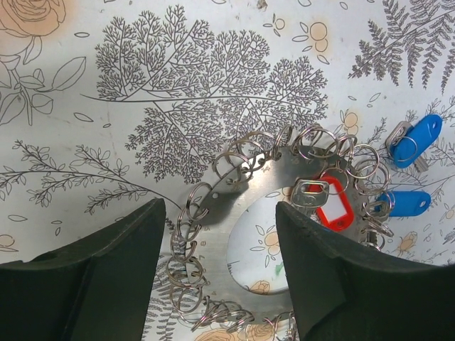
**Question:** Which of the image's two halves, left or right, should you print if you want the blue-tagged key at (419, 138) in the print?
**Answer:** Right

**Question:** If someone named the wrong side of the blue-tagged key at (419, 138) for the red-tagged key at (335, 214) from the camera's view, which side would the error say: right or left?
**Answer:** Right

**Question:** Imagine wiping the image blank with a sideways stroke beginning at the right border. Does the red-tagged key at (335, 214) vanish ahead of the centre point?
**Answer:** Yes

